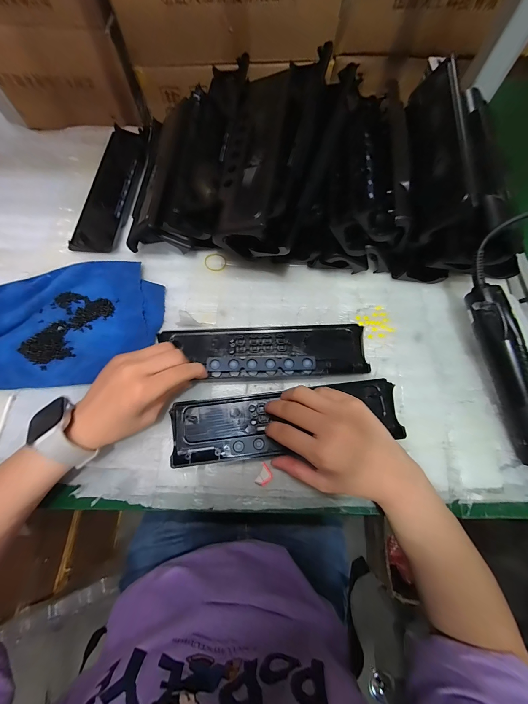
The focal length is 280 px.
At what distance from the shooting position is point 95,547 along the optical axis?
0.817 m

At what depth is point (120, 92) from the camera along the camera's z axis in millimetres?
932

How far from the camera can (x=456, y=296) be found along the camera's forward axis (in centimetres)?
37.9

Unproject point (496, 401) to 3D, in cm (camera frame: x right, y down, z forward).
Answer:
(26.3, 5.6, 32.0)

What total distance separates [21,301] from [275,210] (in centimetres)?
33.5

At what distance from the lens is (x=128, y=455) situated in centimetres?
30.5

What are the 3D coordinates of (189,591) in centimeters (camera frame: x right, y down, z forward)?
(-8.8, 28.1, 33.1)

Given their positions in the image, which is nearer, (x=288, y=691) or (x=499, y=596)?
(x=288, y=691)

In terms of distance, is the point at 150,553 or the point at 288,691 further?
the point at 150,553

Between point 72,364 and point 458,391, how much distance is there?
455 millimetres

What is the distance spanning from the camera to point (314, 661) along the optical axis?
24.0 centimetres

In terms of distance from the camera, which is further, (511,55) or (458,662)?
(511,55)

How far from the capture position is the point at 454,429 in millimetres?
315

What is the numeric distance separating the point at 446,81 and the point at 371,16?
0.626 meters

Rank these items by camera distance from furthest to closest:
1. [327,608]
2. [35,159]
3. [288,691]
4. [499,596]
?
1. [35,159]
2. [327,608]
3. [499,596]
4. [288,691]

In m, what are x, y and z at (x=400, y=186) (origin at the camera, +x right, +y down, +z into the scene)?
(0.162, -0.197, 0.335)

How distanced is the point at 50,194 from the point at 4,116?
18.2 centimetres

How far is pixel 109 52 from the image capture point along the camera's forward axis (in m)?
0.854

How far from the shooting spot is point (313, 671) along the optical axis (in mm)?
230

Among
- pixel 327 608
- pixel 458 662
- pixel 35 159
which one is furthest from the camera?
pixel 35 159

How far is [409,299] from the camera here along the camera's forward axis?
0.377 metres

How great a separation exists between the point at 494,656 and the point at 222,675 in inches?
9.48

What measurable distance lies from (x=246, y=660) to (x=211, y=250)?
0.443 meters
